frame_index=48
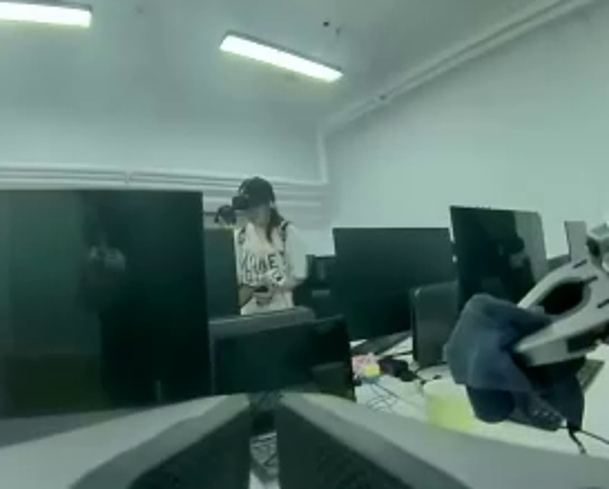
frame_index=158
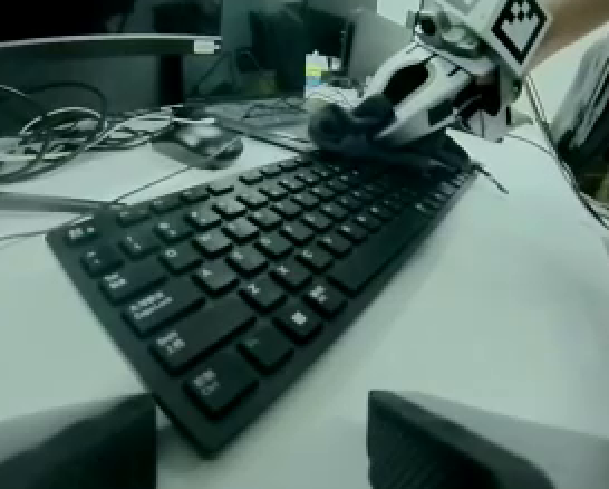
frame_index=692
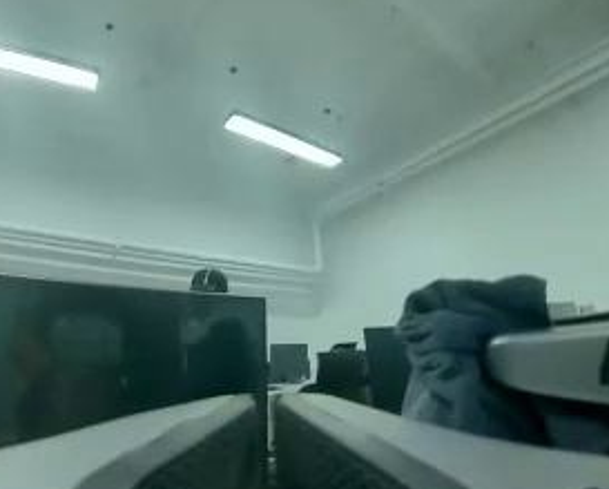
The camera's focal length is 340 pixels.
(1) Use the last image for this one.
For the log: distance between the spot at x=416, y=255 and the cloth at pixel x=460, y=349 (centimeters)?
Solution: 338
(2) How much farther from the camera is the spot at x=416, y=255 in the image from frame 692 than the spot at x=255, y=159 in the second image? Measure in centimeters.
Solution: 303
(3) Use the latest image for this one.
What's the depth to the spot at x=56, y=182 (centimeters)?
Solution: 257
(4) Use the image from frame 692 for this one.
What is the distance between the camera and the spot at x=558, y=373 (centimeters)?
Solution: 12
